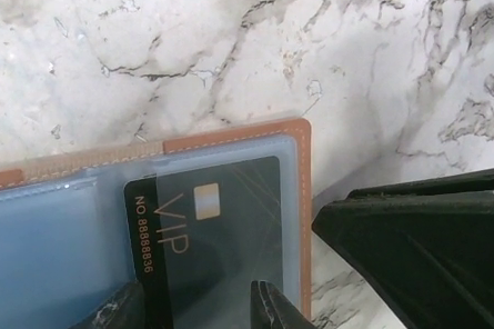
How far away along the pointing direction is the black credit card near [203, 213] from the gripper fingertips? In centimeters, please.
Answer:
approximately 2 cm
